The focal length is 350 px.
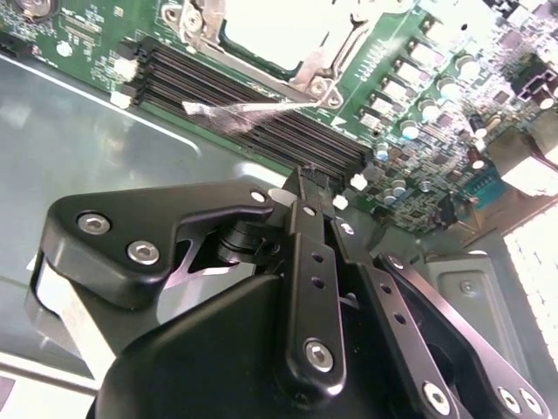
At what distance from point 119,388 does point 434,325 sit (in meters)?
0.09

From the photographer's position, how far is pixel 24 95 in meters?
0.18

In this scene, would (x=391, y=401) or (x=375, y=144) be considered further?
(x=375, y=144)

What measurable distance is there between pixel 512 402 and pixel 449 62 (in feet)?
0.49

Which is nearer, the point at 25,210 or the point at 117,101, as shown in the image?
the point at 25,210

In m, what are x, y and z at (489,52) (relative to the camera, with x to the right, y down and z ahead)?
(0.100, -0.073, 0.161)

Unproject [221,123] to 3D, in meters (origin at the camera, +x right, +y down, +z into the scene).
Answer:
(-0.034, -0.050, 0.208)

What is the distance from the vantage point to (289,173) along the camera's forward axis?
0.23m

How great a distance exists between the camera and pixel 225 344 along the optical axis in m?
0.07

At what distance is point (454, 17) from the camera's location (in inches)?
6.03

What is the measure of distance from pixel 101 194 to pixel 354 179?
150 millimetres

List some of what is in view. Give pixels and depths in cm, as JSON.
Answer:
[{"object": "silvery cover", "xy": [330, 64], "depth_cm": 17.0}, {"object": "thin silvery lever", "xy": [248, 108], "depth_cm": 19.9}, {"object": "chip", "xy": [271, 26], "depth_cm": 16.0}]

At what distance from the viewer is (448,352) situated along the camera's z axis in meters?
0.10

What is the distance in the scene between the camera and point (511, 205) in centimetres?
19.5

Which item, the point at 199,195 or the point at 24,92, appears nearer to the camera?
the point at 199,195

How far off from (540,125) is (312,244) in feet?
0.51

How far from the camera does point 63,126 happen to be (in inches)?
7.23

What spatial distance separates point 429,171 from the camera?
21.5cm
